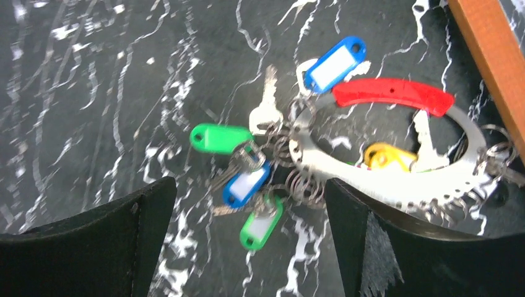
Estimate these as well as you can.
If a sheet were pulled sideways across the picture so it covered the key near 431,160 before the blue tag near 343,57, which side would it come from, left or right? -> right
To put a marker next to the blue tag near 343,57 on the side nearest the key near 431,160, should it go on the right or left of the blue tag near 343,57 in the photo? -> right
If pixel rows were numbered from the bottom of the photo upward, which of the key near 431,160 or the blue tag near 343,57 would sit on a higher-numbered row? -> the blue tag
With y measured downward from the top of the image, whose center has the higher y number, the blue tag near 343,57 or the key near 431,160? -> the key
